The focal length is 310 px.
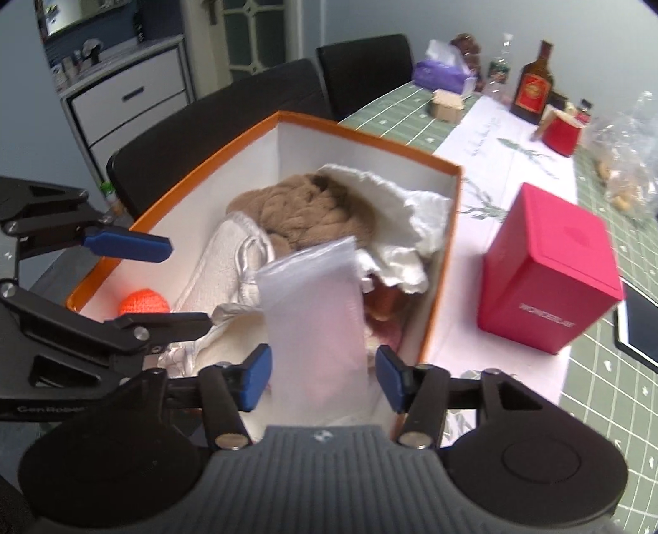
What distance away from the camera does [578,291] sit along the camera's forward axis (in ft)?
0.68

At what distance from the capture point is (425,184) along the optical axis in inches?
12.58

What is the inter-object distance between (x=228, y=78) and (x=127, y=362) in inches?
75.40

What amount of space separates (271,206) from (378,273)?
4.20 inches

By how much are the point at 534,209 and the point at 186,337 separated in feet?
0.99

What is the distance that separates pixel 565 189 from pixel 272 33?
140.9cm

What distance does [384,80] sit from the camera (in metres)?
0.71

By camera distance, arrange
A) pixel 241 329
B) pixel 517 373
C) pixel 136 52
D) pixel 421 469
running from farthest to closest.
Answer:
pixel 136 52, pixel 517 373, pixel 241 329, pixel 421 469

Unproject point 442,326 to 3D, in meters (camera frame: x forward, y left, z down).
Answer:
(0.307, -0.119, 0.061)

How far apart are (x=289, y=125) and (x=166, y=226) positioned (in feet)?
0.62

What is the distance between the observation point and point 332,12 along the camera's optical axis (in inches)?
35.19

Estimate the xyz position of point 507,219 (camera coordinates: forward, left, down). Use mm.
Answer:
(302, -196, -54)

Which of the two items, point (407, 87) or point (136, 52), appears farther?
point (136, 52)

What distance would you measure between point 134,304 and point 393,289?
19.5cm

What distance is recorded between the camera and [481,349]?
0.951 feet

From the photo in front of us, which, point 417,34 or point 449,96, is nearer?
point 449,96

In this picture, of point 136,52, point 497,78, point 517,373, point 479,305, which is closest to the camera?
point 517,373

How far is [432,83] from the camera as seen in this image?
703 mm

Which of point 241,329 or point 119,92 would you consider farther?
point 119,92

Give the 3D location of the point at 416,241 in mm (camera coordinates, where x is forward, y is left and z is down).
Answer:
(219, -63, -18)

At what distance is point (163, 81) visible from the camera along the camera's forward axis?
134.5 cm

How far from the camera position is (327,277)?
0.20m

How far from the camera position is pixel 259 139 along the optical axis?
32.2 cm
